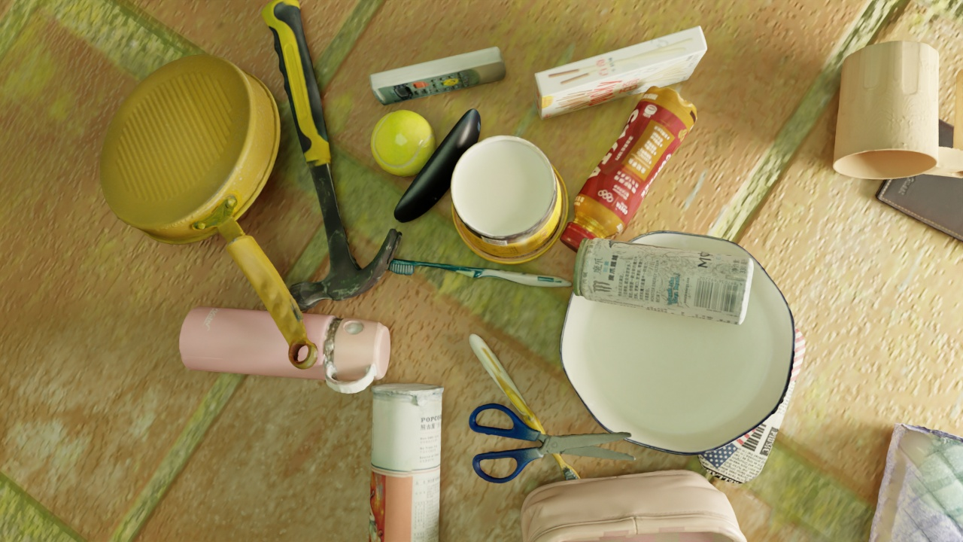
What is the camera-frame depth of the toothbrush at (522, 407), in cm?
68.6
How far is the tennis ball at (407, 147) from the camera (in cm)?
69.2
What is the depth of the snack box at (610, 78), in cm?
66.6
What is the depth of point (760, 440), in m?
0.634
